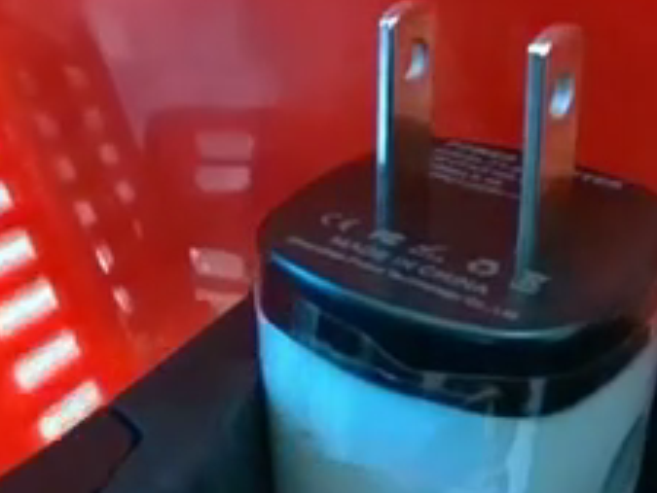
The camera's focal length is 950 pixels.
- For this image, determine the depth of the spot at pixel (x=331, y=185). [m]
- 0.090 m
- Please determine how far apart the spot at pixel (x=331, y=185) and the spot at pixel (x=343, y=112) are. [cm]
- 3.7 cm
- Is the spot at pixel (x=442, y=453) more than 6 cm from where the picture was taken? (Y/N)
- Y
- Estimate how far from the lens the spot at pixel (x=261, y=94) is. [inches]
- 4.9 in
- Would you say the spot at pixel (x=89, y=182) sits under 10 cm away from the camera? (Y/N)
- N
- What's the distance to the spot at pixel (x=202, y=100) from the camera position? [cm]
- 12.7 cm
